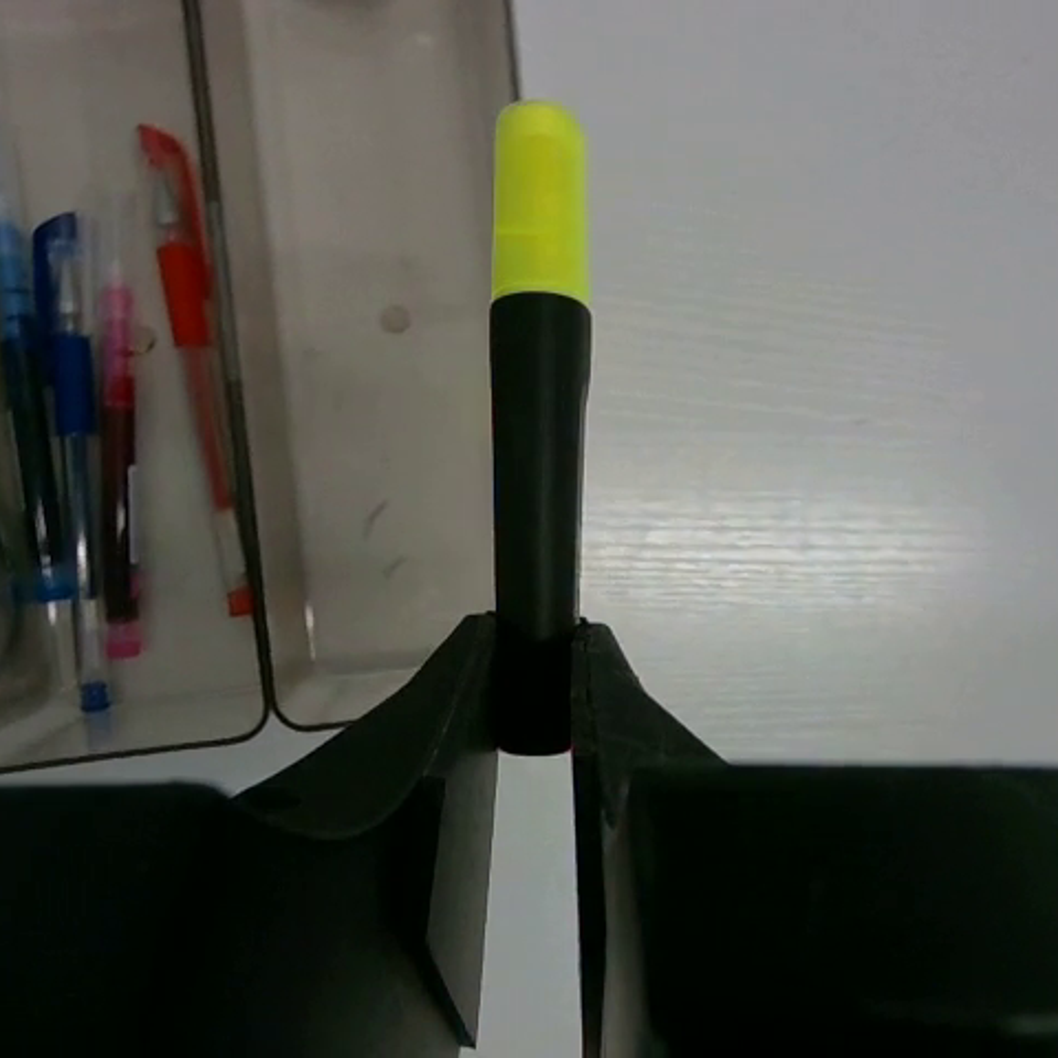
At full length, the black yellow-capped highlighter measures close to 103 mm.
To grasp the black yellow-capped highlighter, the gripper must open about 14 mm.
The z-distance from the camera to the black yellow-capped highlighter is 131 mm.
